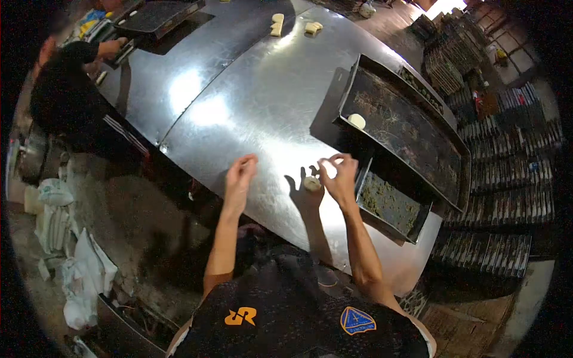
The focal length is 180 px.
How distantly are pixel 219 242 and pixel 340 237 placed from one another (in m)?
0.395

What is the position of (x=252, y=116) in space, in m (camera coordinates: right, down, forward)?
(-0.117, -0.226, 0.585)

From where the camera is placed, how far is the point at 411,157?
1.924 feet

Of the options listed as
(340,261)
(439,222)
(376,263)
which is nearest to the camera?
(376,263)

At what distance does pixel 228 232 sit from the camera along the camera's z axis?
0.400 m

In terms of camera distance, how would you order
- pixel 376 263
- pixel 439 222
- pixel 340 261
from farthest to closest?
pixel 439 222 > pixel 340 261 > pixel 376 263

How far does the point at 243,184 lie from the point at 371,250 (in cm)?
34.9

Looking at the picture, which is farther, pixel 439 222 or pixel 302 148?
pixel 439 222

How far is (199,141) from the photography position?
0.551 meters

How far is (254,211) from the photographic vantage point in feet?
1.818

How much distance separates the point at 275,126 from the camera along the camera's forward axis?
1.939 feet

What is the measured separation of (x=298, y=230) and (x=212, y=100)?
1.780 feet

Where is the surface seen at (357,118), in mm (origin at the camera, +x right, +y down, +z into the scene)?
(230, -212, 550)

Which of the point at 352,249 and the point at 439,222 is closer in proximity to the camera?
the point at 352,249

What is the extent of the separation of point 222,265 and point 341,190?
345 mm

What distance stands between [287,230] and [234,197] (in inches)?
9.05

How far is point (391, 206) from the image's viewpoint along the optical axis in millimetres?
623

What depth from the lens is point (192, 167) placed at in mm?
538

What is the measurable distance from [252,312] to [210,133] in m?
0.537

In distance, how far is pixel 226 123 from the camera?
1.864 ft

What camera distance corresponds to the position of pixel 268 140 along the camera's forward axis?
1.917 feet

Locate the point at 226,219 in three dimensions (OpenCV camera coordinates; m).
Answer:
(-0.137, 0.082, 0.394)
